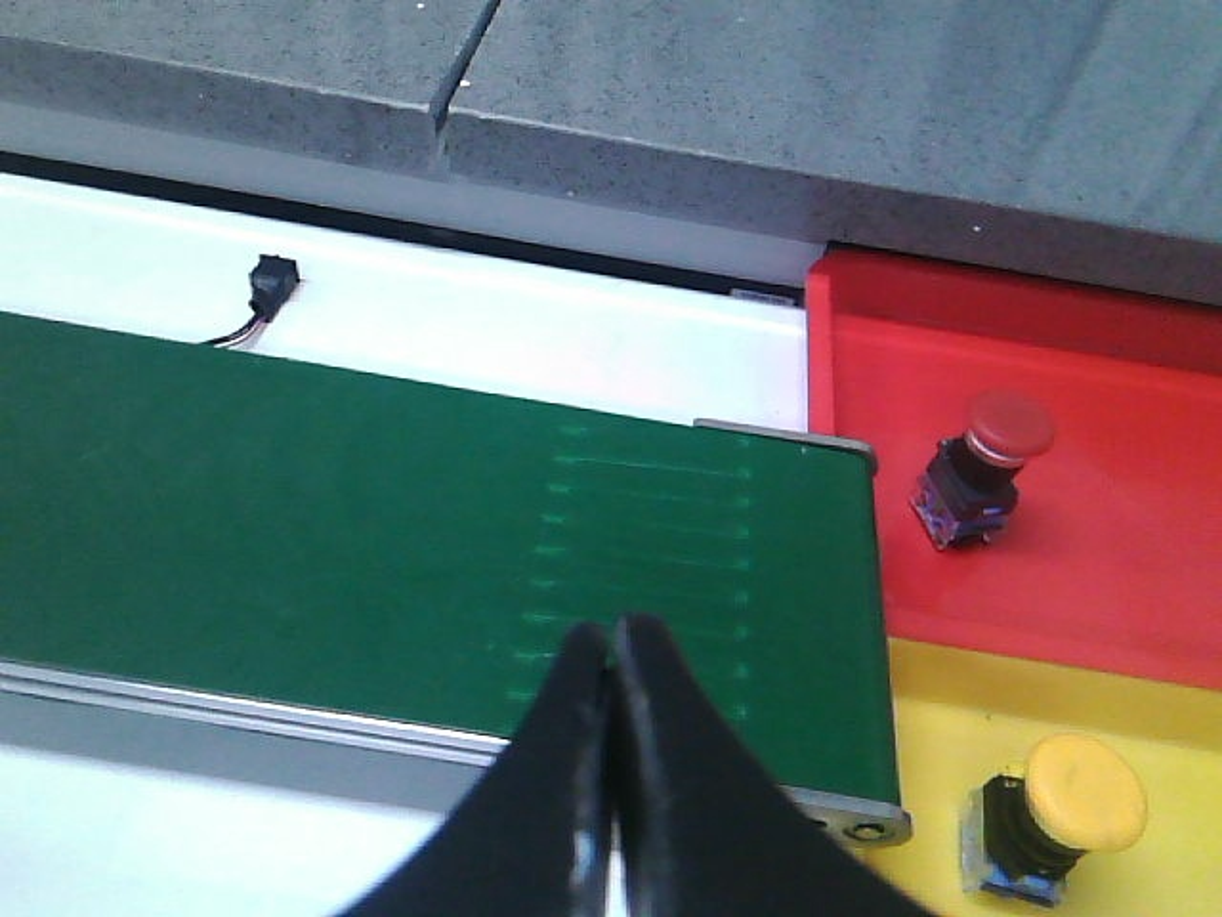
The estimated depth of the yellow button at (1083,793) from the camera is 12 in.
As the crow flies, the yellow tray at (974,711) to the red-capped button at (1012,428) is 5 in.
